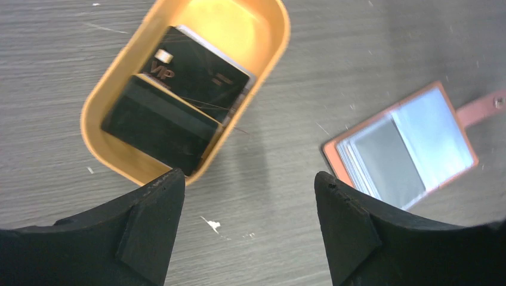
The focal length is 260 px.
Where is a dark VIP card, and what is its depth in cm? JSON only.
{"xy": [204, 80], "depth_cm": 23.2}
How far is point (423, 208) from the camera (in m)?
0.283
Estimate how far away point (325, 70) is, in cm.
26.5
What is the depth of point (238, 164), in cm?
25.0
